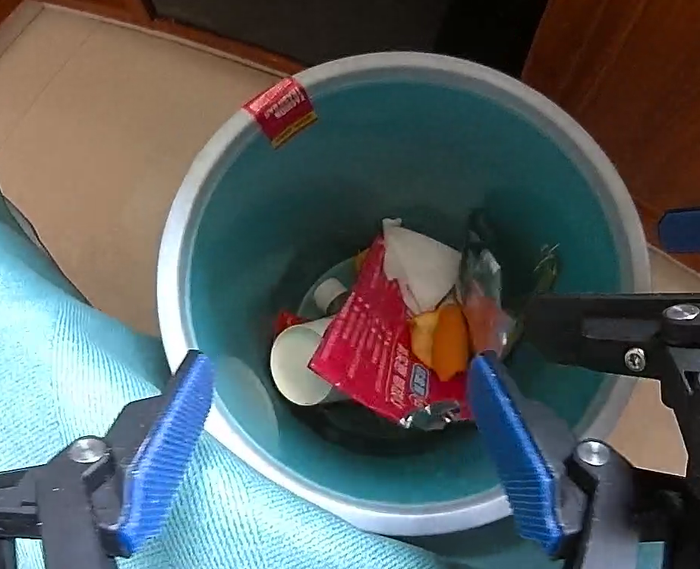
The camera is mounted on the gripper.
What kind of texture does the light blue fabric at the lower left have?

It has a fine ribbed, woven-looking texture.

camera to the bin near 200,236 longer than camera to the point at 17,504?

yes

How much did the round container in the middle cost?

The photo can't tell me its price.

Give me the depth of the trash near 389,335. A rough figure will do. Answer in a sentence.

The trash near 389,335 sits 33 cm from the camera.

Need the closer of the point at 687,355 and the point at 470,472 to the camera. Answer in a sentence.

Looking at the point at 687,355 and the point at 470,472, what sits nearer the lens is the point at 687,355.

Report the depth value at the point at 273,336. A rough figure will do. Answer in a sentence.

Seen from the camera, the point at 273,336 lies at a depth of 33 cm.

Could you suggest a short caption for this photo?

Gripper above a bin of litter

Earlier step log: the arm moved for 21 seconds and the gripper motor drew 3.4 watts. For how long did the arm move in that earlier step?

21 seconds

